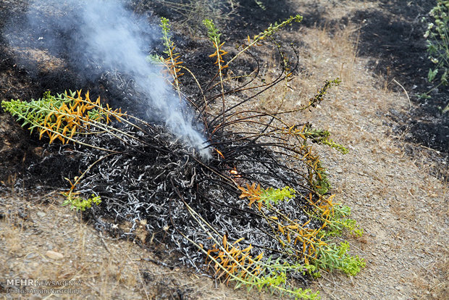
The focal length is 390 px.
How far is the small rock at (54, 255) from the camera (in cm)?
212.3
